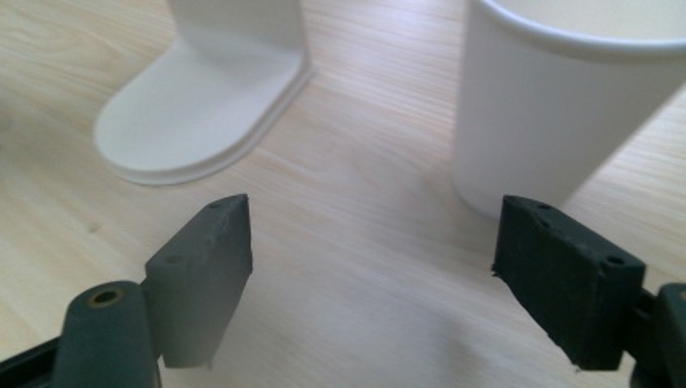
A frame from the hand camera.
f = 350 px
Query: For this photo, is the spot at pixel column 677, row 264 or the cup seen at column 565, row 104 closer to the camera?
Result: cup seen at column 565, row 104
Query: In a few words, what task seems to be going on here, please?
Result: Probably picking up or placing a cup
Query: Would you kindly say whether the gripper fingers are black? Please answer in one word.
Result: Yes
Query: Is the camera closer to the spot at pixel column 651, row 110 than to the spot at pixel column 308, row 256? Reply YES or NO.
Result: YES.
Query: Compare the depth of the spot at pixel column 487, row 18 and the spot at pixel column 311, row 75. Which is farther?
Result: spot at pixel column 311, row 75
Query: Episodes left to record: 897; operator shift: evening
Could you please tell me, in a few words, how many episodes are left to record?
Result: 897 episodes
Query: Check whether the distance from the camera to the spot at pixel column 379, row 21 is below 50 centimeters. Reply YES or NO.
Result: YES.
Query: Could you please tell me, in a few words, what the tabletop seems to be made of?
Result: Light wood or wood-look laminate
